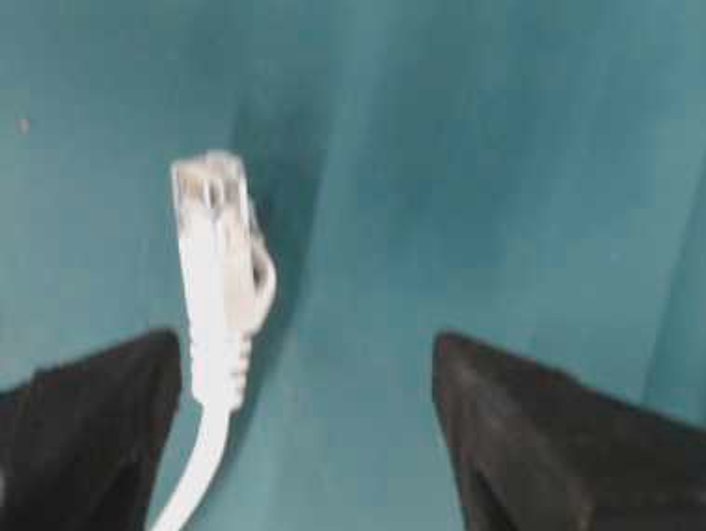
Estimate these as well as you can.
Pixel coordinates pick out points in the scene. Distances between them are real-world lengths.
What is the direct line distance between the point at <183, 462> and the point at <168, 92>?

6.1 cm

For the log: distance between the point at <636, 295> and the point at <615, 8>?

4.6 cm

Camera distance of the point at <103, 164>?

19.5 cm

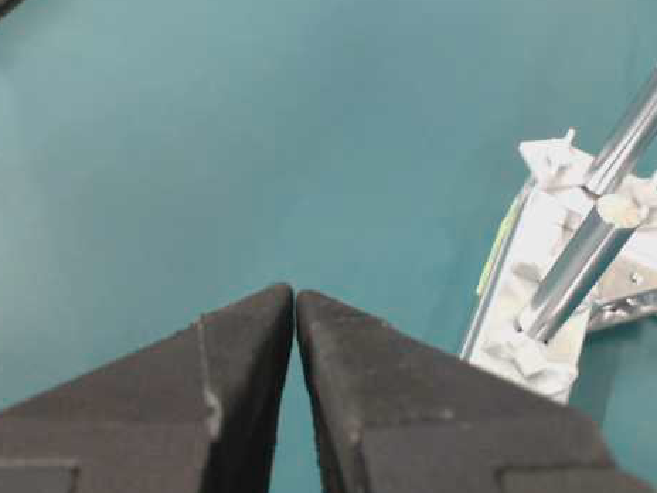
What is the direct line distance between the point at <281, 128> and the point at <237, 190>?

3.8 cm

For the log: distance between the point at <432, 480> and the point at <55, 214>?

24.2 cm

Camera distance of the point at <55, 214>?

29.7 cm

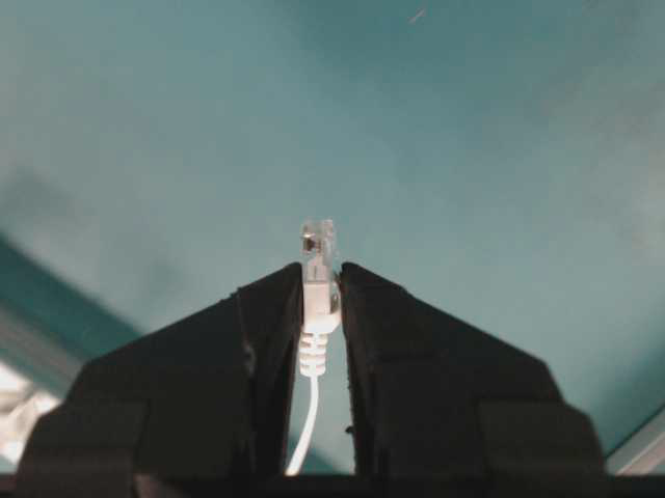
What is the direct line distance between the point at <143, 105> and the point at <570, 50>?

13.7 cm

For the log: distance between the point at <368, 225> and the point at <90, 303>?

10.4 cm

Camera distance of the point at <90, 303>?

24.3 cm

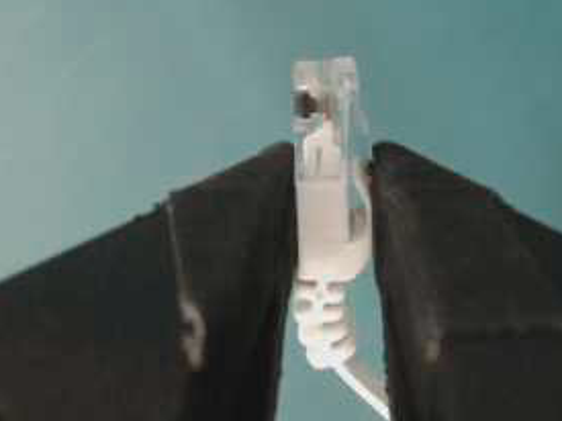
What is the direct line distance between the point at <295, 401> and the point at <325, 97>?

10.5 cm

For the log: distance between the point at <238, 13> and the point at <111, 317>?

16.5 cm

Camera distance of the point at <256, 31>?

24.9 cm

